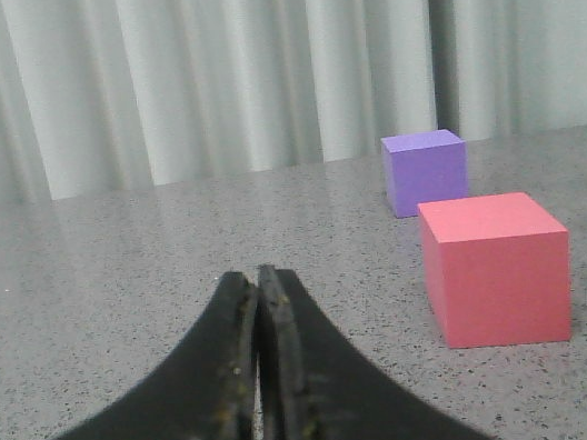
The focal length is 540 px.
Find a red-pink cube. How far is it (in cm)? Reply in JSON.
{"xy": [495, 249], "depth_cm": 27.0}
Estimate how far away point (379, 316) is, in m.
0.329
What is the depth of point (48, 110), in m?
0.708
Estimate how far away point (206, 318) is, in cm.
9.8
